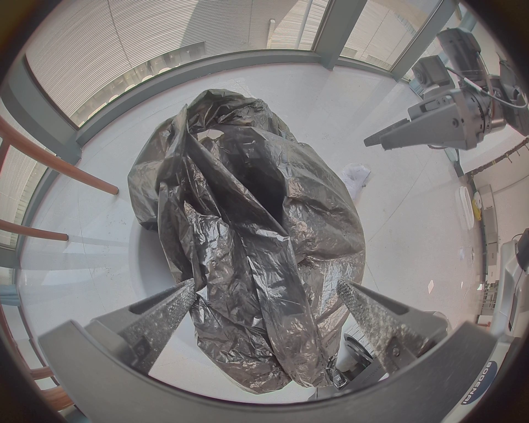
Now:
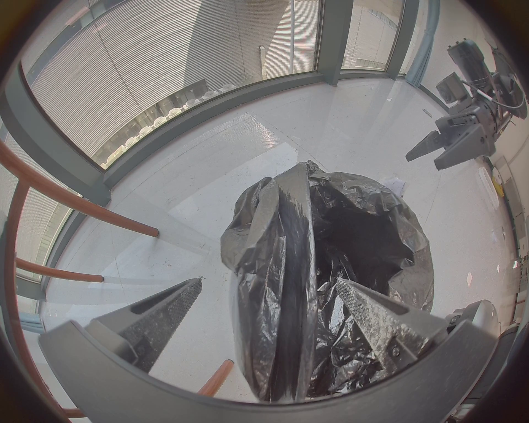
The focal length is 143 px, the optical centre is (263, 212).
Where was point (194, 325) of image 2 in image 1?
[141, 284]
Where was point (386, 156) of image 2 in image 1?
[362, 146]
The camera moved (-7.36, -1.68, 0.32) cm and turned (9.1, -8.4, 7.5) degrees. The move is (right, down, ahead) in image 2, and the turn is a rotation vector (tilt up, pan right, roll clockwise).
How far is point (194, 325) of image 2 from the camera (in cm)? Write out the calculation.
Match in image 1: (141, 284)
Lens distortion: too large to triangulate
Depth by eye: about 28.1 cm
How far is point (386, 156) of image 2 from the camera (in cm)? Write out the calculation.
Match in image 1: (362, 146)
Lens distortion: too large to triangulate
Depth by eye: about 45.4 cm
